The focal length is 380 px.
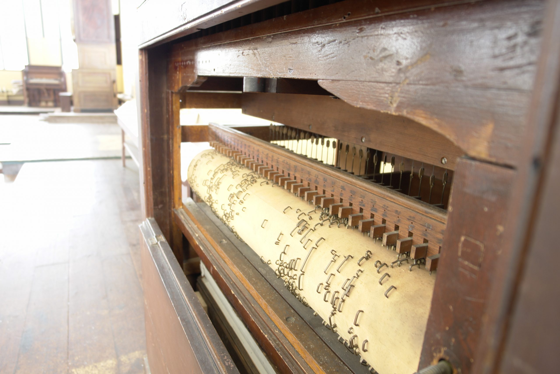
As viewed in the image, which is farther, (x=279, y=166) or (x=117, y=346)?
(x=117, y=346)

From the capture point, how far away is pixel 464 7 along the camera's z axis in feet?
1.42

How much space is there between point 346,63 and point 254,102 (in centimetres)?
158

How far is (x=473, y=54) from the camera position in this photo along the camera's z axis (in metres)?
0.42

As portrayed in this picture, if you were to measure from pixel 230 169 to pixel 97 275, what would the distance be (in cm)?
175

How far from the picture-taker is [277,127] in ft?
6.79

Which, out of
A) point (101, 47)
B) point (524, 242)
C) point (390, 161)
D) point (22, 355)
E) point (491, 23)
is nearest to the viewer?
point (524, 242)

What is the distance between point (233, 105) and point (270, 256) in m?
1.34

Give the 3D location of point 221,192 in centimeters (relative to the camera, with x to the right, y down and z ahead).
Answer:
(-25, 2, 168)

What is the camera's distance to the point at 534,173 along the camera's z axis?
289mm

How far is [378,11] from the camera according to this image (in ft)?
1.86

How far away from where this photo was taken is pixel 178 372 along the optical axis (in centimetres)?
137

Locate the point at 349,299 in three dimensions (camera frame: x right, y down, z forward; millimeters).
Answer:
(157, 253, 866)

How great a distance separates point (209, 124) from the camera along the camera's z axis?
218 centimetres

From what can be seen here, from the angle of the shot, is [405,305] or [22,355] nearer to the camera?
[405,305]

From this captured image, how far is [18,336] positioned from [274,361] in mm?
1847

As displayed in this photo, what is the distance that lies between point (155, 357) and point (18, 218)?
9.29ft

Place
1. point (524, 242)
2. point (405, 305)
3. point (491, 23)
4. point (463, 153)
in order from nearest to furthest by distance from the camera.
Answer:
1. point (524, 242)
2. point (491, 23)
3. point (405, 305)
4. point (463, 153)

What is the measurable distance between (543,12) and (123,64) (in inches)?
497

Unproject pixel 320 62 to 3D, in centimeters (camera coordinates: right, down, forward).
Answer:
(7, -23, 72)

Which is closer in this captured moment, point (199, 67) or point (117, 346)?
point (199, 67)

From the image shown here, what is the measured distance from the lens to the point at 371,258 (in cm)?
91

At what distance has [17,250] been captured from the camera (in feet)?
10.2
